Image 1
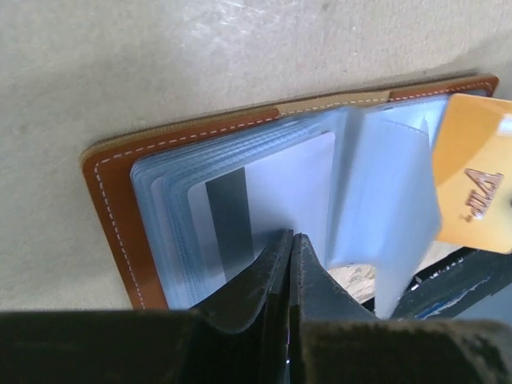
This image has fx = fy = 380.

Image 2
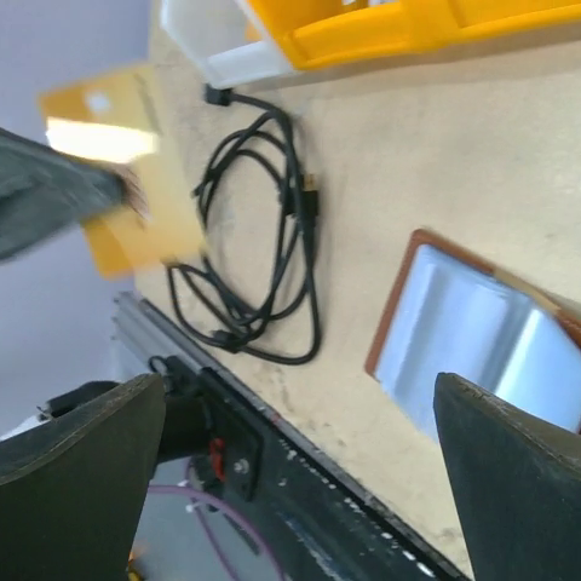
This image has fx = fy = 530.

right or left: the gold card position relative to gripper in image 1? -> Right
